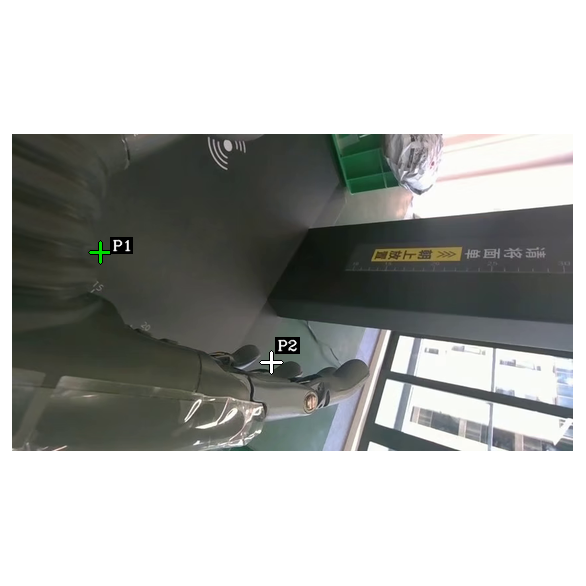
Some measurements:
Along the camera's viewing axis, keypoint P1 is 186 millimeters out.
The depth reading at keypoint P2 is 369 millimeters.
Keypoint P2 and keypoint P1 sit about 238 millimeters from each other.
